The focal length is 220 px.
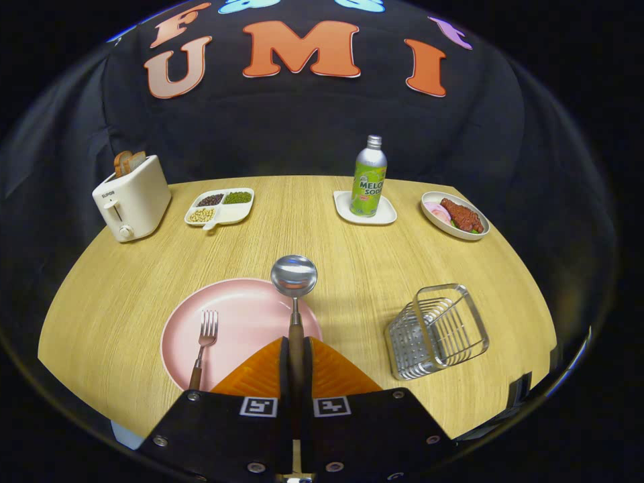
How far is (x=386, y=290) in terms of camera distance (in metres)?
0.322

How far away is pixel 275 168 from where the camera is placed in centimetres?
70.0

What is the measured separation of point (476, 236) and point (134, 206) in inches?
29.03

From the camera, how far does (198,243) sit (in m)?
0.382

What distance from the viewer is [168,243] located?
0.374 metres

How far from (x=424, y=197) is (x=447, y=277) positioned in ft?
0.883

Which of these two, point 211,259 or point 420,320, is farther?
point 211,259

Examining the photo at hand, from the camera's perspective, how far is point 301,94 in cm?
51.8

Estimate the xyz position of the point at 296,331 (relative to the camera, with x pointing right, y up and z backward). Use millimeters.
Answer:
(-16, -70, -137)

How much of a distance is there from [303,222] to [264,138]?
40.1cm

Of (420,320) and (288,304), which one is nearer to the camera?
(420,320)

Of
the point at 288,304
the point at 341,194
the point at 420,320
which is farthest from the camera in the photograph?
the point at 341,194

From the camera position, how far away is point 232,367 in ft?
0.667

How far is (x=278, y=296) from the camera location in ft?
0.947

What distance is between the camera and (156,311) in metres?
0.248

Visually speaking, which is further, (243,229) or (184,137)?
(184,137)

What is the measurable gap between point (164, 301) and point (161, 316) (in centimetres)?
3.3

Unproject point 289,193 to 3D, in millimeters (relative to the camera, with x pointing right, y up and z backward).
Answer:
(-82, 144, -556)

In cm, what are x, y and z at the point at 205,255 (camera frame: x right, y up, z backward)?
(-20.9, -2.9, -35.7)

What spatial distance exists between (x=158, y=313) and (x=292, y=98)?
27.68 inches

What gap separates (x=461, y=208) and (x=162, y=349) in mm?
664

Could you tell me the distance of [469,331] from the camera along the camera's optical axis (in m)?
0.254

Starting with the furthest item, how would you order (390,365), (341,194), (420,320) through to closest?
1. (341,194)
2. (390,365)
3. (420,320)
